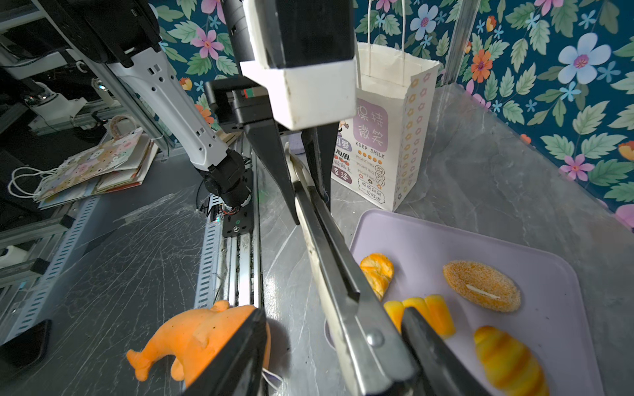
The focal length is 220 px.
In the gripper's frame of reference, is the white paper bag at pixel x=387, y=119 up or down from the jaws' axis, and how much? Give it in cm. Shift 2.6 cm up.
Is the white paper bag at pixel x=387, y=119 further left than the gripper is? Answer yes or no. No
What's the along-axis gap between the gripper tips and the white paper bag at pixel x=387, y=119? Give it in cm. 28.3 cm or so.
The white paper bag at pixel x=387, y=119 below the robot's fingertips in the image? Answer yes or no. No.
